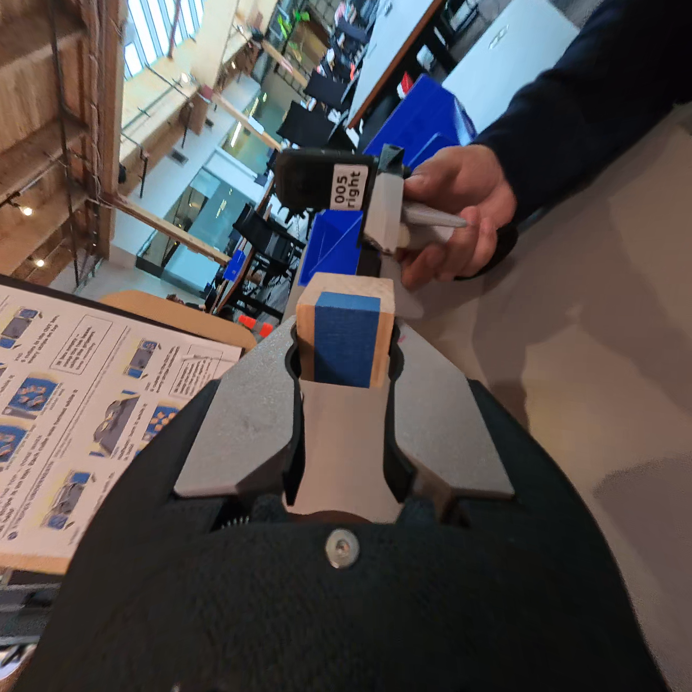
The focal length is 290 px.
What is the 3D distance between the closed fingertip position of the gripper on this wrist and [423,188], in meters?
0.117

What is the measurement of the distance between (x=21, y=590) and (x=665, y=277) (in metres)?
2.104

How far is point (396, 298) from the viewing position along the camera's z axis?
0.245 m

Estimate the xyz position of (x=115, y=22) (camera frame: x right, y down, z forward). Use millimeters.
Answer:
(-2547, -3584, 3213)

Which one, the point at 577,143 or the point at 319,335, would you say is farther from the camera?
the point at 577,143

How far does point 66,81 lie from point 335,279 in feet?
19.722

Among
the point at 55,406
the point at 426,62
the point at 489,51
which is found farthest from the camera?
the point at 426,62

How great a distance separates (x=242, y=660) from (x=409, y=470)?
1.72 inches

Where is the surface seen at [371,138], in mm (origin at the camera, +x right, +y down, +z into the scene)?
(171, -1418, 1982)

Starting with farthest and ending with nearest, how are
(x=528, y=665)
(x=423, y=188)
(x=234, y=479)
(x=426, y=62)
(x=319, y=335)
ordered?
(x=426, y=62) > (x=423, y=188) > (x=319, y=335) > (x=234, y=479) > (x=528, y=665)

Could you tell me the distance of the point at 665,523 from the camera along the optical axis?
0.461 ft

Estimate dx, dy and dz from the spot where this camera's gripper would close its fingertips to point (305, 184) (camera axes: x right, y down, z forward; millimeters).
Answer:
(-34, -124, 96)

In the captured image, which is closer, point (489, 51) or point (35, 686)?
point (35, 686)

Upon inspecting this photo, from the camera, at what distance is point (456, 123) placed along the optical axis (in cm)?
39.7

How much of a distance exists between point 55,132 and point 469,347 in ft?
19.962

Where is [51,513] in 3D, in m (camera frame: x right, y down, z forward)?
(-0.322, 0.184, 0.318)

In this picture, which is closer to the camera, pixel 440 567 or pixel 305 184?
pixel 440 567

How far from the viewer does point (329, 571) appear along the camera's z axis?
0.047m

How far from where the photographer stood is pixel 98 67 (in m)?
3.524

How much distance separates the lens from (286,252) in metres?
3.289

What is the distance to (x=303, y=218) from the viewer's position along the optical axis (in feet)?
14.558

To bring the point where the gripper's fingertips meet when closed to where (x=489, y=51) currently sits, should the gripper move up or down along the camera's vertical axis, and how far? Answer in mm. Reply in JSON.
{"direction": "up", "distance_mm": 498}

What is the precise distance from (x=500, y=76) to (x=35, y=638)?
91.51 inches

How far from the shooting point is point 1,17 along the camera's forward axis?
271.5 cm

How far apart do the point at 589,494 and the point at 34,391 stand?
21.71 inches

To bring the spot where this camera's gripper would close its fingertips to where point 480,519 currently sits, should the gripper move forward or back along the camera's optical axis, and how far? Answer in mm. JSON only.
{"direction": "back", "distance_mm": 95}

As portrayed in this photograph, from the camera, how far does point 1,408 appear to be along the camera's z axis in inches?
13.27
